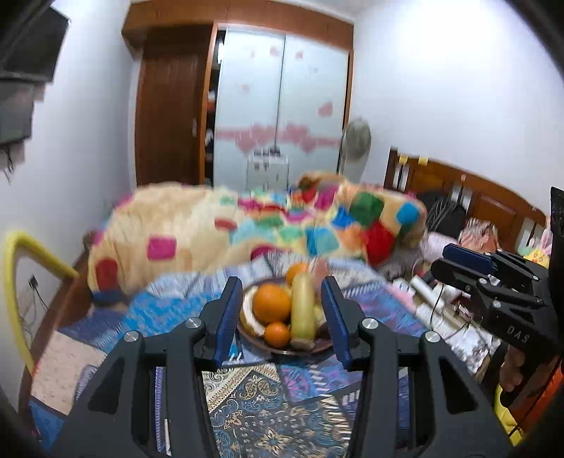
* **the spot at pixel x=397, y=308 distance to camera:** 35.6 cm
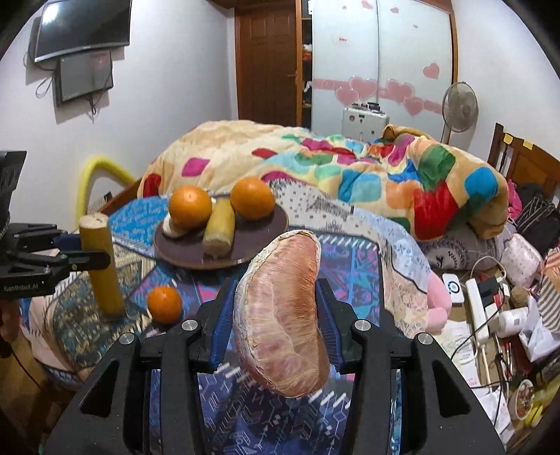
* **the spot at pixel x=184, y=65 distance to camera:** 143.4 cm
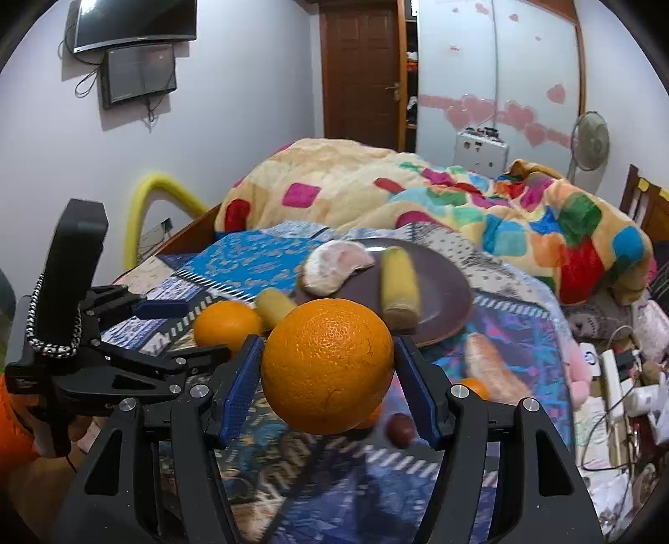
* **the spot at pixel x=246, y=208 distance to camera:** 69.8 cm
